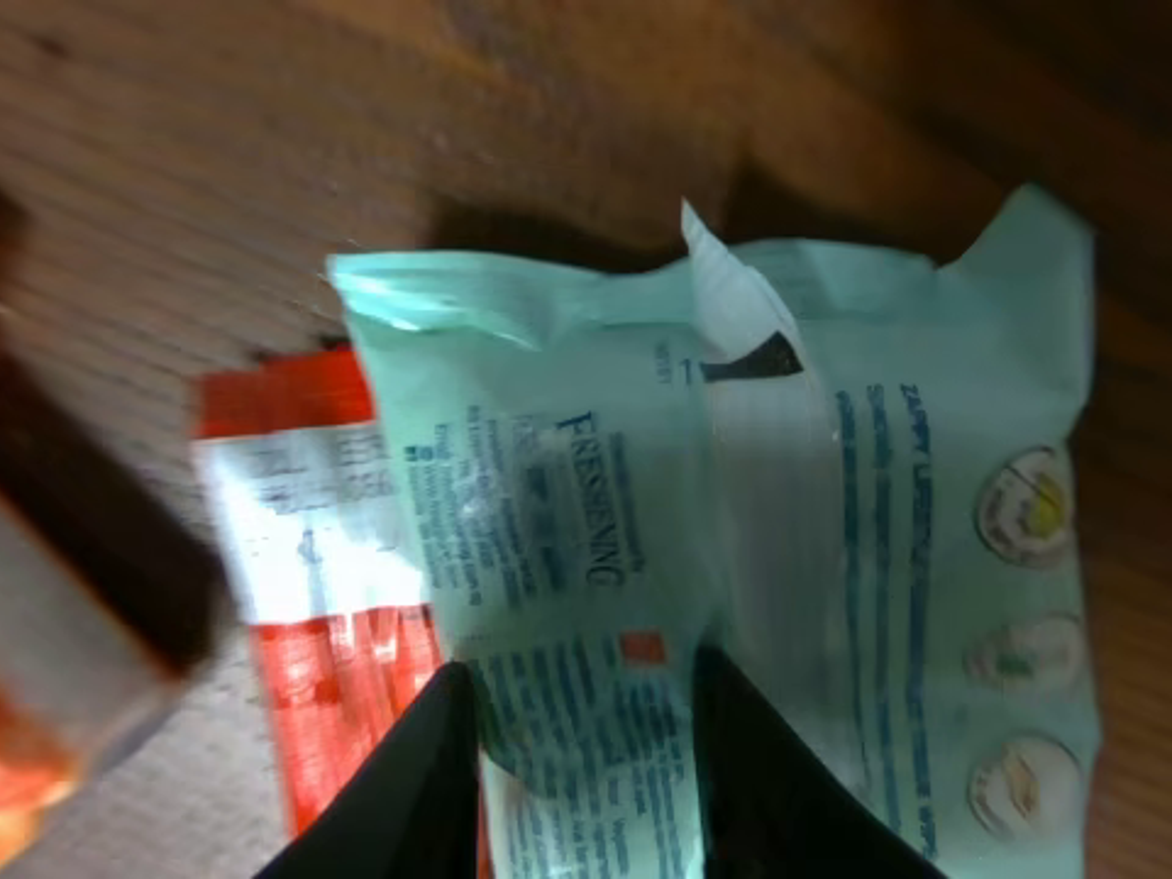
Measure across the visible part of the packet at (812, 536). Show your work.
Actual size ~ 6.8 cm
Edge pixels: (415, 543), (1072, 533)
Apparent size = sqrt((1072 - 415)**2 + (543 - 533)**2) = 657 px
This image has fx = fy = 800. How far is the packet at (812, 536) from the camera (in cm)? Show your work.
Depth = focal length * actual size / apparent size = 800 * 6.8 / 657 = 8.3 cm
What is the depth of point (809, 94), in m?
0.10
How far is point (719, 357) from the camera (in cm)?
8.3
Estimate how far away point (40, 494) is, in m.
0.11
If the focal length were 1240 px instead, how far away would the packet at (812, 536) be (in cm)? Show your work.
Depth = focal length * actual size / apparent size = 1240 * 6.8 / 657 = 12.8 cm
